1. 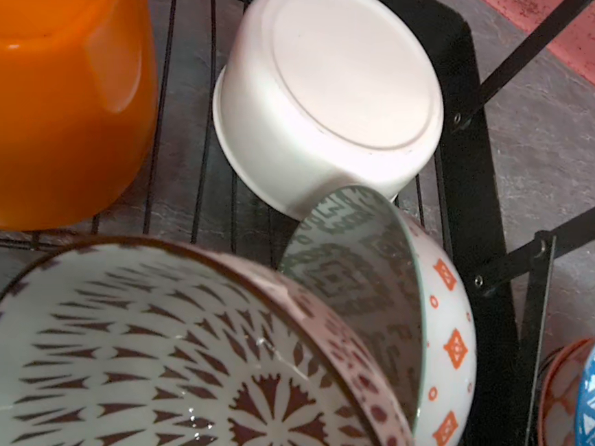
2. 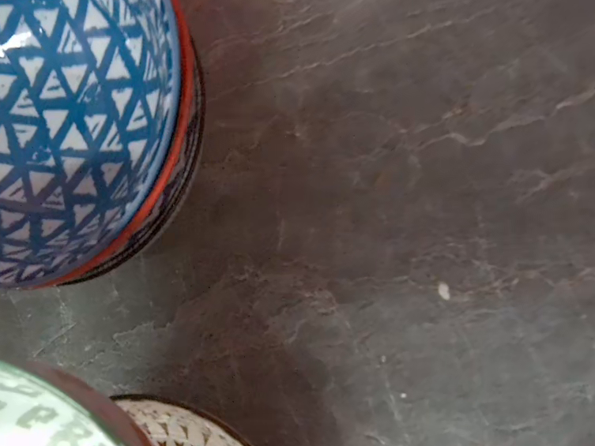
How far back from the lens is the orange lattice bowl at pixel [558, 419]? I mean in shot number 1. 17.6 centimetres
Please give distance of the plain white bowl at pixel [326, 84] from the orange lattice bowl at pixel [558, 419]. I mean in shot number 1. 16.9 centimetres
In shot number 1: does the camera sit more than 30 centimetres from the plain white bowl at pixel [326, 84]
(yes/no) no
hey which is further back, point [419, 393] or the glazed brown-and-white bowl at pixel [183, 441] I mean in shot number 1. the glazed brown-and-white bowl at pixel [183, 441]
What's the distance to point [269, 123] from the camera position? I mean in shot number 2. 23.7 centimetres
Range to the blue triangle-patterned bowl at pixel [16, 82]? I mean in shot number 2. 19.3 centimetres
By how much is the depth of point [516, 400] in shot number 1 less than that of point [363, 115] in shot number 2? 5.1 centimetres
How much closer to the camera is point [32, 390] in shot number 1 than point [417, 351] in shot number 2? 9.2 centimetres
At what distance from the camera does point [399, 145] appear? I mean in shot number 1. 20.7 centimetres
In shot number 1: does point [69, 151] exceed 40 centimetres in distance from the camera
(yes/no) no
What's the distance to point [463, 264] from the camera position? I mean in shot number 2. 22.5 centimetres
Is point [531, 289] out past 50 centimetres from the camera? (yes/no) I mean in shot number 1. no
